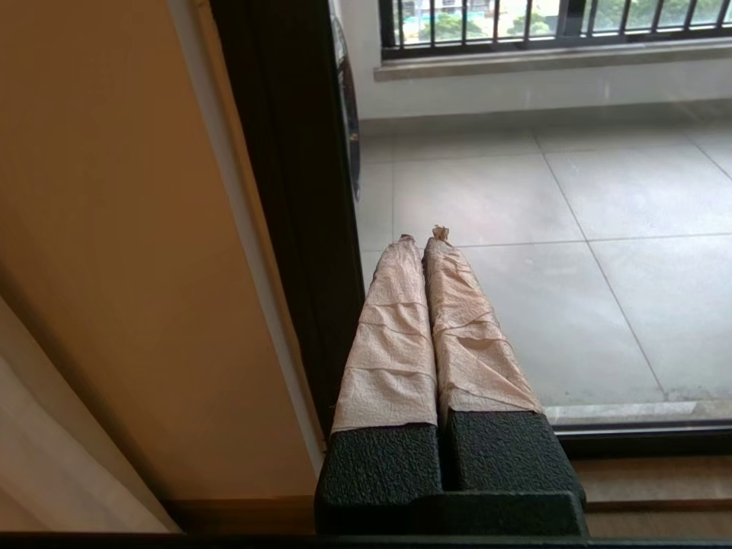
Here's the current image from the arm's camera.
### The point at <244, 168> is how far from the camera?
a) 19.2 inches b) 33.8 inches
a

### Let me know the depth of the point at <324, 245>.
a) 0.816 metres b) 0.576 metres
b

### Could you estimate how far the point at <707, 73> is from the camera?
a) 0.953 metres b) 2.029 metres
b

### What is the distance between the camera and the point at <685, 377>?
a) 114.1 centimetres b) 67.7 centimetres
a

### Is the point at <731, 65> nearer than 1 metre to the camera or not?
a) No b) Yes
a

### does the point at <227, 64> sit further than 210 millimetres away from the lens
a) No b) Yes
b

